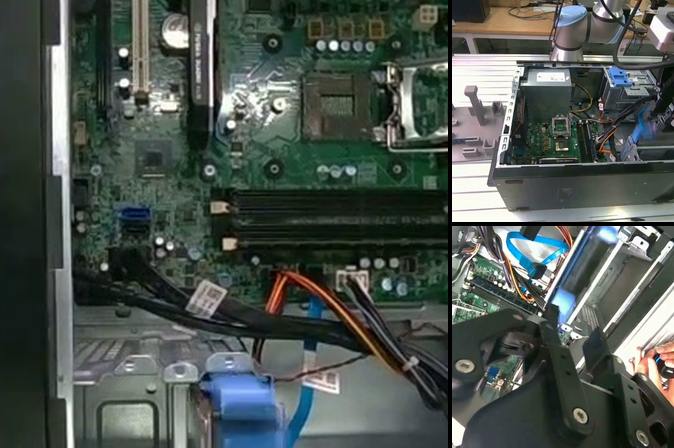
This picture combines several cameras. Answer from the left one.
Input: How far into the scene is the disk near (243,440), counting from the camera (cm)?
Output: Approximately 20.6 cm.
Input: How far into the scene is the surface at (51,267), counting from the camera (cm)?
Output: Approximately 20.7 cm.
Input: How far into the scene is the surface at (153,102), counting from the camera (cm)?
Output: Approximately 36.8 cm.
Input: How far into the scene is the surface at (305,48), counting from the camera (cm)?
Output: Approximately 38.1 cm.
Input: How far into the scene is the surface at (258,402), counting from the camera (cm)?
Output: Approximately 20.8 cm.
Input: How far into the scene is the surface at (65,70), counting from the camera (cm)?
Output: Approximately 21.5 cm.
